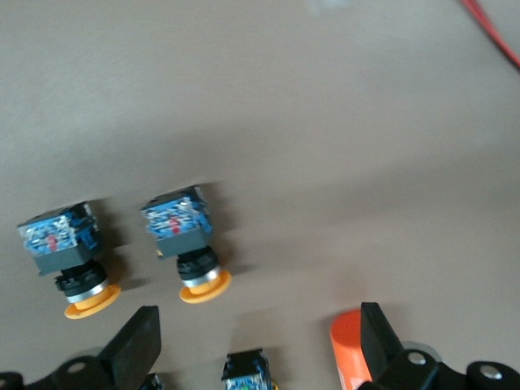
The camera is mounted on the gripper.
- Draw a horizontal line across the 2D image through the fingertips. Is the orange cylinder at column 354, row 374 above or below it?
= below
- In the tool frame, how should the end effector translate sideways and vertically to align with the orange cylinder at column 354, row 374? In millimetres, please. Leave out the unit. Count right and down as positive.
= 63, 87
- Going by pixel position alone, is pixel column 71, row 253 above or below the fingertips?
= above
